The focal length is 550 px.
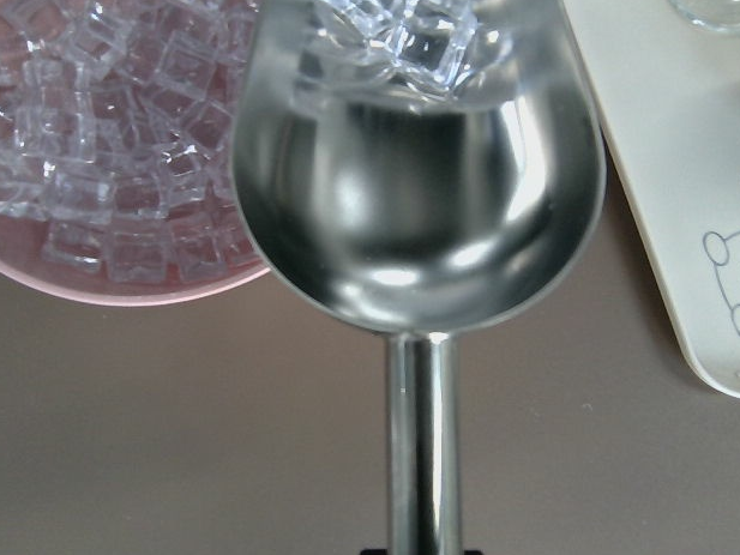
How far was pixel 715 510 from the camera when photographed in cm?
28.0

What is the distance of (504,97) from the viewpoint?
14.4 centimetres

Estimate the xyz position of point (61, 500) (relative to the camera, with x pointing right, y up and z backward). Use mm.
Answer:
(-154, -112, -277)

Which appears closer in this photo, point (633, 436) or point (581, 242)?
point (581, 242)

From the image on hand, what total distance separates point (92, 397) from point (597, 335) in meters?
0.26

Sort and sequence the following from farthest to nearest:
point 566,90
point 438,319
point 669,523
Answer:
point 669,523, point 566,90, point 438,319

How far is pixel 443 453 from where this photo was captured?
0.357 feet

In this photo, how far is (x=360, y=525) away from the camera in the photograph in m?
0.28

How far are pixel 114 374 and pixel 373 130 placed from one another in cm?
21.5

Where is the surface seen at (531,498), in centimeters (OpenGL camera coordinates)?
(8.2, -11.2, -28.0)

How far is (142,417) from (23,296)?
0.09 meters

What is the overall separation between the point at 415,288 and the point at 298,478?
18.4cm

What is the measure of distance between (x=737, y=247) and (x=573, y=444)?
0.14 metres

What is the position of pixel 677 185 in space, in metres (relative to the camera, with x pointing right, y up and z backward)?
(0.167, 0.050, -0.301)

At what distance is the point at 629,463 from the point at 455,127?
0.22m

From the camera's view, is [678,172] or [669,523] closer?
[669,523]

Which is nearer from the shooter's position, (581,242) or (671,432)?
(581,242)

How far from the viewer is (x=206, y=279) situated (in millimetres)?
231

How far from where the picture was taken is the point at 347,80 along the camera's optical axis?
14.3 centimetres

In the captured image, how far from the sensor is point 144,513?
0.28m

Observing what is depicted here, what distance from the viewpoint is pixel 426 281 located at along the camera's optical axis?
0.439 ft

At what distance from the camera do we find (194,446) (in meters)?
0.28

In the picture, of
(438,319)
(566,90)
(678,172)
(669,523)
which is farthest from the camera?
(678,172)
